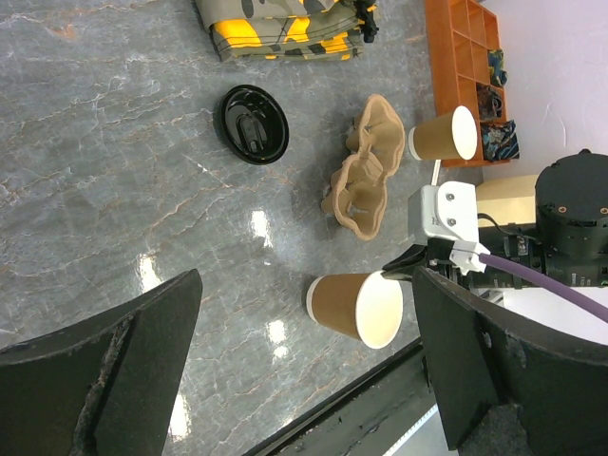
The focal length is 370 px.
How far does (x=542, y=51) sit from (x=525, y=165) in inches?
9.86

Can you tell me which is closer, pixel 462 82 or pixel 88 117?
pixel 88 117

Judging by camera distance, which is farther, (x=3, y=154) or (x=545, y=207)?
(x=3, y=154)

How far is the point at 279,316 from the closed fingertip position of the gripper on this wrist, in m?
0.319

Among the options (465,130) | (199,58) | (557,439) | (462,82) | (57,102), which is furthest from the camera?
(462,82)

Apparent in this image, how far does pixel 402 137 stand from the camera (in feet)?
1.892

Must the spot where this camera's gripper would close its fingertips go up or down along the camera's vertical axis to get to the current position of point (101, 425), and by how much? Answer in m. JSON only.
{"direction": "down", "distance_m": 0.023}

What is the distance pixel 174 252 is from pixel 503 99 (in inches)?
33.21

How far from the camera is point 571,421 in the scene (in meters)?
0.060

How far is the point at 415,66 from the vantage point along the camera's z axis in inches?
27.40

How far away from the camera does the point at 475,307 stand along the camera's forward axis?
99mm

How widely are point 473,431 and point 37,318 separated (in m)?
0.322

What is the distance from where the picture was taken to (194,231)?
15.02 inches

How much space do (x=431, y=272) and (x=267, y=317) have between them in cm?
33.2

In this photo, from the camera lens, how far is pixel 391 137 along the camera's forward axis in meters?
0.579

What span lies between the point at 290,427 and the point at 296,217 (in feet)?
0.862

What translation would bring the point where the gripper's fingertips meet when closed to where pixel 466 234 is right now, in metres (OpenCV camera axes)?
(0.115, -0.015, 0.119)

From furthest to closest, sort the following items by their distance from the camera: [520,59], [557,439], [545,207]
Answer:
[520,59], [545,207], [557,439]

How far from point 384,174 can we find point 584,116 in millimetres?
552

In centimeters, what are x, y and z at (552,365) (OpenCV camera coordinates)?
(4.2, 2.4, 6.4)

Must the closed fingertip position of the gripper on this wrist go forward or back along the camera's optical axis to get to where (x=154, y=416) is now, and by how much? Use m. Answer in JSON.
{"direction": "back", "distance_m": 0.045}

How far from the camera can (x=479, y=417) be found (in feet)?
0.299

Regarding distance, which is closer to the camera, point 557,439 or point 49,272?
point 557,439

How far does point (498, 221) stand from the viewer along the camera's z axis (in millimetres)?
706

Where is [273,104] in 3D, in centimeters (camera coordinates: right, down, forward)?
(-4.2, -14.4, 43.2)

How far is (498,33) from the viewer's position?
870 mm

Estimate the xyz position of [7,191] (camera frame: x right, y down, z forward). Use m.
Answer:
(-0.229, -0.029, 0.279)
